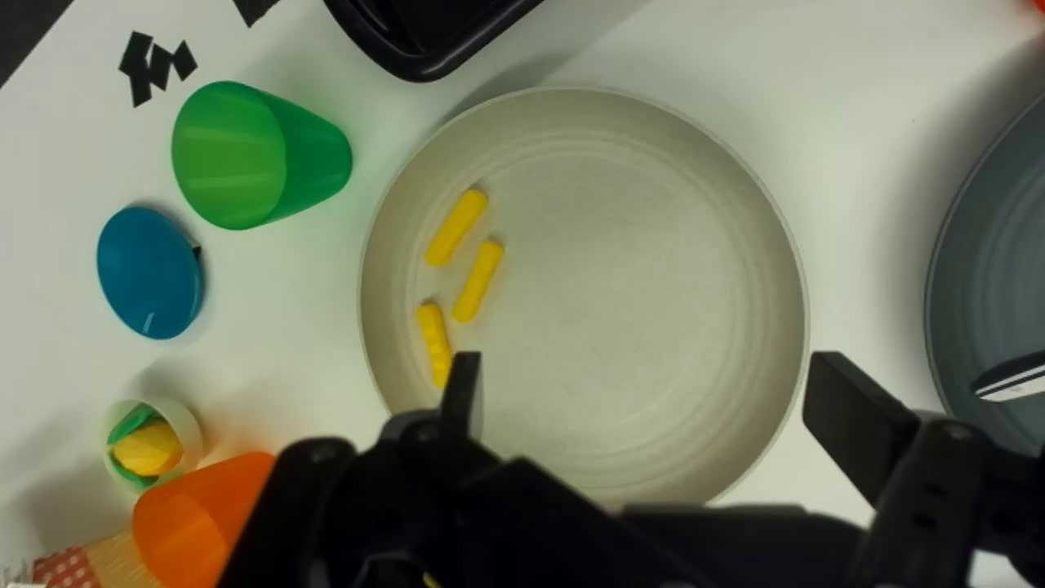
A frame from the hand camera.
Query: I'd like to know which is nearer the camera: the blue disc near <149, 274> or the pale plate near <620, 270>.
Result: The pale plate.
Query: What's the depth of the green cup near <315, 164> in this frame?
Result: 33.5 centimeters.
Query: Quick check: width of the blue disc near <149, 274>?
Result: 9.9 centimeters.
